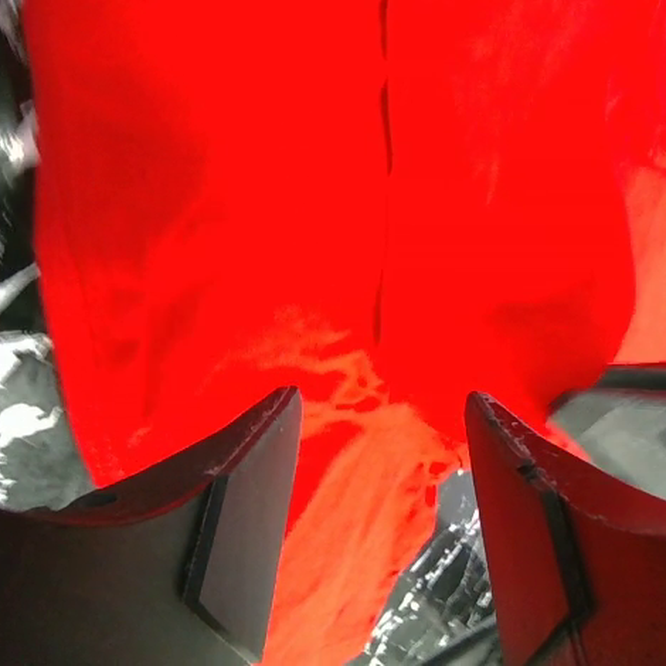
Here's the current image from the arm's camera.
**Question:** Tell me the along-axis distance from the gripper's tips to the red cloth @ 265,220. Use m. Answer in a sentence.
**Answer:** The fingertips would draw level with the red cloth @ 265,220 after a forward move of 0.040 m.

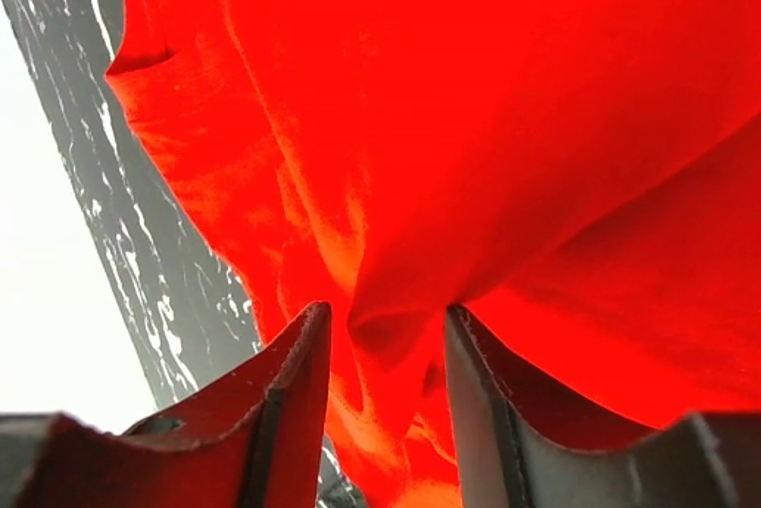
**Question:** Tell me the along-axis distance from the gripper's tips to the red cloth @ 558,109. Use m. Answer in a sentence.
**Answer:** The fingertips would draw level with the red cloth @ 558,109 after a forward move of 0.014 m.

